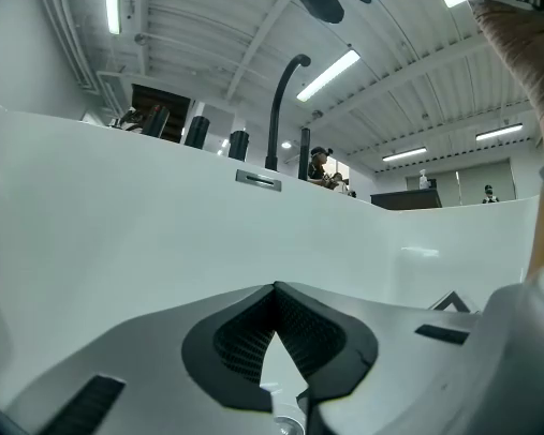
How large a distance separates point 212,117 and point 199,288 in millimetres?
5759

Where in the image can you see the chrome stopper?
(287, 431)

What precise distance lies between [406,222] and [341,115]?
9.952 feet

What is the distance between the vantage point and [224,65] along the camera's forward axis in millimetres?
2010

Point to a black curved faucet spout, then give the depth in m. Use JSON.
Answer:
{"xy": [276, 111], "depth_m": 0.416}

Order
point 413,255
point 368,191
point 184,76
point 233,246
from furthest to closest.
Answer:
point 368,191
point 184,76
point 413,255
point 233,246

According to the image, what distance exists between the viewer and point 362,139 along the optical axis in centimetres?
368.5

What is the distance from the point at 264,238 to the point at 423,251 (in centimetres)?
73.0

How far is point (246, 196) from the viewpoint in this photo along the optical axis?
0.341 m

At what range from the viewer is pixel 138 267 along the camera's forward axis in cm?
24.1

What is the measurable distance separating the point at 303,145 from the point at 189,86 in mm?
3321

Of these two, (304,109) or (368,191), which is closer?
(304,109)

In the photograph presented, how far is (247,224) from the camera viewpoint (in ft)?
1.121

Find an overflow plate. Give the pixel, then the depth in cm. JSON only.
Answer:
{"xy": [258, 180], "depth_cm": 35.4}

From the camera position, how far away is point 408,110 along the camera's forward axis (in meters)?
2.247

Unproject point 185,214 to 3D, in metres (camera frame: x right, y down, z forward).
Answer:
(-0.163, -0.003, 0.286)

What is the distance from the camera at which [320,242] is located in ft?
1.433

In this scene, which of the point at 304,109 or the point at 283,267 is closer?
the point at 283,267

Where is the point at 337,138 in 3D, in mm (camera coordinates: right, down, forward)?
(1780, -2131, 3874)

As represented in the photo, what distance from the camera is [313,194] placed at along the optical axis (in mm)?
429
